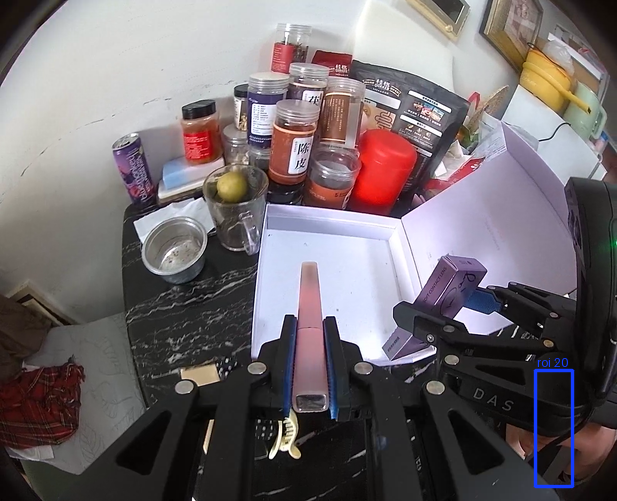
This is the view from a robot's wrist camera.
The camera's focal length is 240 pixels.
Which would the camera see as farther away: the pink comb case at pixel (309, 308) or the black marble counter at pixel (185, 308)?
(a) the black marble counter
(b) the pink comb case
(a) the black marble counter

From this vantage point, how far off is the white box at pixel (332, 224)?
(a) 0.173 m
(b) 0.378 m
(b) 0.378 m

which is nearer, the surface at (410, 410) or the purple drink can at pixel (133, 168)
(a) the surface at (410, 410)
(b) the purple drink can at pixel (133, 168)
(a) the surface at (410, 410)

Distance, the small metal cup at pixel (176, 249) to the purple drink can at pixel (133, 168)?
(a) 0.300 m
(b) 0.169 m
(b) 0.169 m

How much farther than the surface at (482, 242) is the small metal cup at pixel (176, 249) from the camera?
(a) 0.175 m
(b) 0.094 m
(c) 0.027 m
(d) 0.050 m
(b) 0.094 m

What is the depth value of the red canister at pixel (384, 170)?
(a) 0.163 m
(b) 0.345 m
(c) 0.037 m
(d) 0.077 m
(b) 0.345 m

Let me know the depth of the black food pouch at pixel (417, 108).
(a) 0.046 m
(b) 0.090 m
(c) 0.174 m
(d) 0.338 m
(d) 0.338 m

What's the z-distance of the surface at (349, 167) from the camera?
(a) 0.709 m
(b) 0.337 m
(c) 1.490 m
(b) 0.337 m

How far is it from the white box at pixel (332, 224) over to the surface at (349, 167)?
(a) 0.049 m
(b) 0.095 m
(b) 0.095 m

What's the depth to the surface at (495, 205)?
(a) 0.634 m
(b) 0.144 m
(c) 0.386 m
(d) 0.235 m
(d) 0.235 m

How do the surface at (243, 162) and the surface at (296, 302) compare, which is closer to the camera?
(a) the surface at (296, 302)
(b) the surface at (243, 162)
(a) the surface at (296, 302)

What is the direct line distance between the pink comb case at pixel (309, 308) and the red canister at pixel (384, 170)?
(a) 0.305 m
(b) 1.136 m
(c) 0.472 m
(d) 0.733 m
(a) 0.305 m

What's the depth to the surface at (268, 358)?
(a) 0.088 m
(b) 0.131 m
(a) 0.088 m

